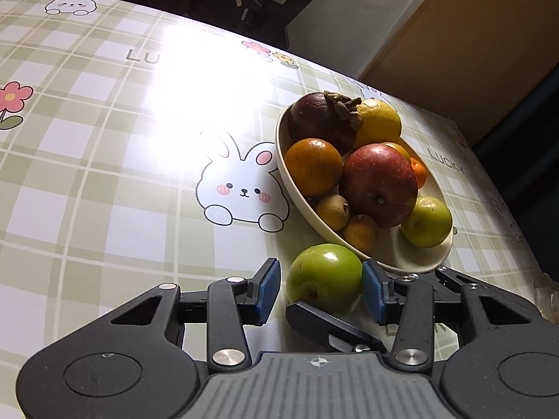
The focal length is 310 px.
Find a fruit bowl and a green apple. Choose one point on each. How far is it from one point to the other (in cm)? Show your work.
Fruit bowl: at (391, 252), depth ≈ 25.5 cm
Green apple: at (325, 274), depth ≈ 15.4 cm
Offset in the image plane ≈ 5.9 cm
Depth offset = 25.5 − 15.4 = 10.1 cm
Total distance = √(offset in the image plane² + depth offset²) = √(5.9² + 10.1²) = 11.7 cm
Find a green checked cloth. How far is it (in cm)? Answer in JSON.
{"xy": [117, 100], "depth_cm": 19.7}
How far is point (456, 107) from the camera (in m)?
0.646
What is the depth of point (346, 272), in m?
0.157
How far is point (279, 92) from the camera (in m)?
0.325
